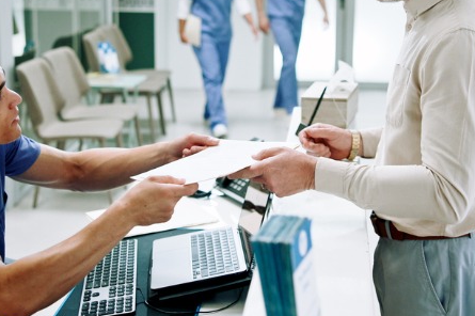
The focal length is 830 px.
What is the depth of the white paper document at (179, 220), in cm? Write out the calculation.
Edge pixels: (88, 221), (211, 204)
Real size: about 34.9 cm
Size in pixels = sqrt((211 - 88)^2 + (221 - 204)^2) = 124 px
Depth = focal length * real size / size in pixels = 830 * 34.9 / 124 = 233.6 cm
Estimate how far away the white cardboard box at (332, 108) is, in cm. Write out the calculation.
Edge pixels: (299, 104), (358, 104)
Real size: about 19.1 cm
Size in pixels = 358 - 299 = 59 px
Depth = focal length * real size / size in pixels = 830 * 19.1 / 59 = 268.7 cm
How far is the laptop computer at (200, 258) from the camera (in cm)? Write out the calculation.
Edge pixels: (149, 276), (252, 251)
Real size: about 25.0 cm
Size in pixels = sqrt((252 - 149)^2 + (276 - 251)^2) = 106 px
Depth = focal length * real size / size in pixels = 830 * 25.0 / 106 = 195.8 cm
